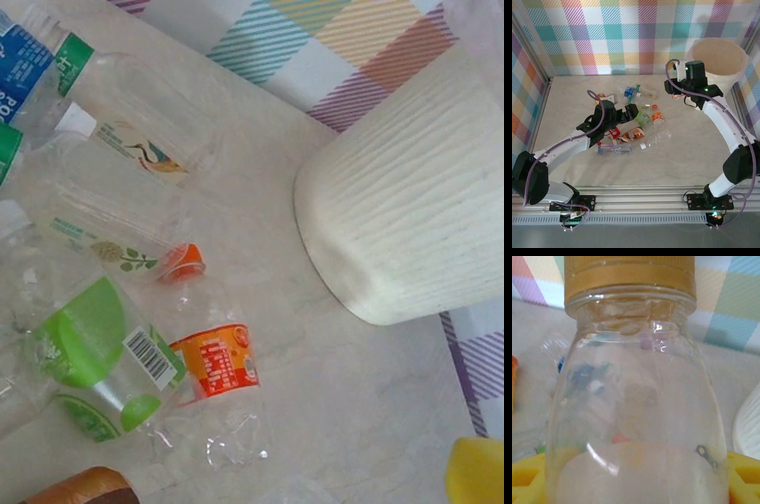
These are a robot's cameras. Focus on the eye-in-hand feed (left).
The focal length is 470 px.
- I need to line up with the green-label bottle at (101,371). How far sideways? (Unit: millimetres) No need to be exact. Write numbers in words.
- left: fifty-four millimetres
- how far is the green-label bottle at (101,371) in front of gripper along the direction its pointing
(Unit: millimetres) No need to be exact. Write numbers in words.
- one hundred twenty-seven millimetres
